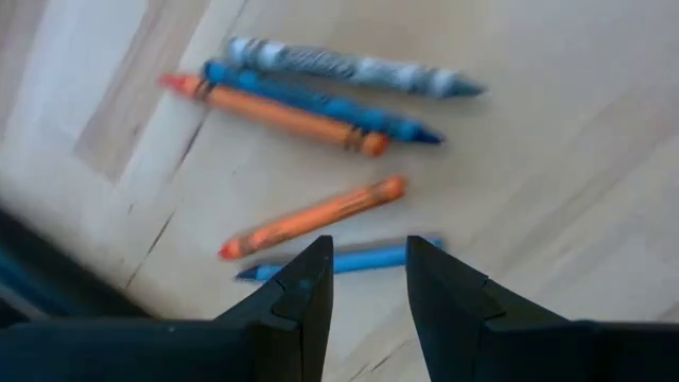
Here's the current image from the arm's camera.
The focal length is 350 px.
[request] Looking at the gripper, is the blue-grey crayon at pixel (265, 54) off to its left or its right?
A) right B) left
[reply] B
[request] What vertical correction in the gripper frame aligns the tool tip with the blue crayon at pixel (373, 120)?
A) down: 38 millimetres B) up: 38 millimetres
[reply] B
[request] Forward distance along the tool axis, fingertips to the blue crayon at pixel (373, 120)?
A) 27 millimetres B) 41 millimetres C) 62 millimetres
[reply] A
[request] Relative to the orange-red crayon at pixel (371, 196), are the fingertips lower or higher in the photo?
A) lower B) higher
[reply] A
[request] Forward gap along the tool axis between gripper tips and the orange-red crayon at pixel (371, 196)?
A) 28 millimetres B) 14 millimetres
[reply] A
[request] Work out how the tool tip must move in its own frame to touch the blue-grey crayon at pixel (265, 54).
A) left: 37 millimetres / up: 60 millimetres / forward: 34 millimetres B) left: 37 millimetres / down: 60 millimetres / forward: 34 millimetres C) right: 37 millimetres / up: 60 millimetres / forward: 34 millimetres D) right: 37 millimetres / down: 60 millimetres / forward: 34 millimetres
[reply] A
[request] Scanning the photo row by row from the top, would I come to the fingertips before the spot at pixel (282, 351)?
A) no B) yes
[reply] B
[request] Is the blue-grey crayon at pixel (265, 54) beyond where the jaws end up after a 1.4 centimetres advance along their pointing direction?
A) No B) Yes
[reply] B
